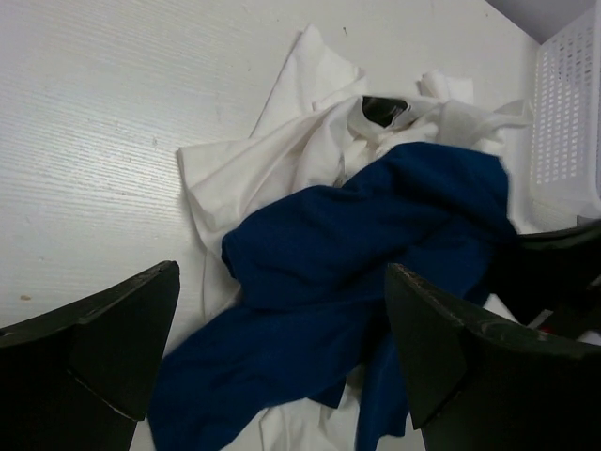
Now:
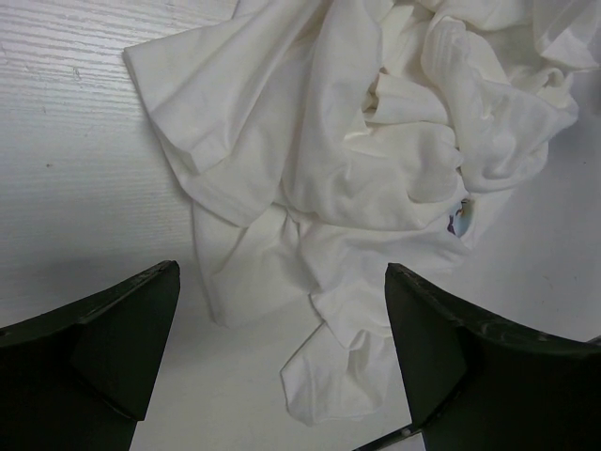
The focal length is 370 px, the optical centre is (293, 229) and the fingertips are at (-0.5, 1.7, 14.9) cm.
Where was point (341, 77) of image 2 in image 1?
[314, 175]
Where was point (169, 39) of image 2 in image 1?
[207, 145]
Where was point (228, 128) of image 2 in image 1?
[239, 204]
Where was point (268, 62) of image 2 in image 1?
[270, 164]
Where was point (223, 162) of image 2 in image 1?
[233, 223]
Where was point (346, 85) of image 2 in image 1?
[317, 180]
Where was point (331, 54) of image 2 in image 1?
[310, 161]
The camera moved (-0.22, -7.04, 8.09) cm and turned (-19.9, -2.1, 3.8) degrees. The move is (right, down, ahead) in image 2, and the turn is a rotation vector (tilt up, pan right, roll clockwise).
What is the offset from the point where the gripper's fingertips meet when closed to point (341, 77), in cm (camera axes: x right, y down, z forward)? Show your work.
Same point in image 1: (314, 175)
Lens distortion: small
With the camera's turn undone = (314, 175) rotated by (19.9, 2.1, -3.8) degrees = (322, 28)
Parallax in y = 28 - 77 = -49 px
Pixels from centre = 28 - 229 = -201 px
Depth = (focal length * move down - pixels from centre * move ahead) / parallax = (370 * (-7.04) - (-201) * 8.09) / (-49) = (-2604.8 - (-1626.09)) / (-49) = -978.71 / (-49) = 20.0 cm
Right of the camera = (x - centre x) * depth / focal length = (341 - 293) * 20.0 / 370 = 2.6 cm
Down from the camera = (y - centre y) * depth / focal length = (77 - 229) * 20.0 / 370 = -8.2 cm
From the fingertips = (right, down, depth) - fingertips = (2.6, -8.2, 20.0) - (-0.5, 1.7, 14.9) = (3.1, -9.9, 5.1) cm
Is that point where the fingertips would close? no
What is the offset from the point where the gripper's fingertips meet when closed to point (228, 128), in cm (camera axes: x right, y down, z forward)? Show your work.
Same point in image 1: (239, 204)
Lens distortion: small
With the camera's turn undone = (239, 204) rotated by (19.9, 2.1, -3.8) degrees = (243, 70)
Parallax in y = 70 - 128 = -58 px
Pixels from centre = 70 - 229 = -159 px
Depth = (focal length * move down - pixels from centre * move ahead) / parallax = (370 * (-7.04) - (-159) * 8.09) / (-58) = (-2604.8 - (-1286.31)) / (-58) = -1318.49 / (-58) = 22.7 cm
Right of the camera = (x - centre x) * depth / focal length = (228 - 293) * 22.7 / 370 = -4.0 cm
Down from the camera = (y - centre y) * depth / focal length = (128 - 229) * 22.7 / 370 = -6.2 cm
From the fingertips = (right, down, depth) - fingertips = (-4.0, -6.2, 22.7) - (-0.5, 1.7, 14.9) = (-3.5, -7.9, 7.8) cm
Is that point where the fingertips would close? no
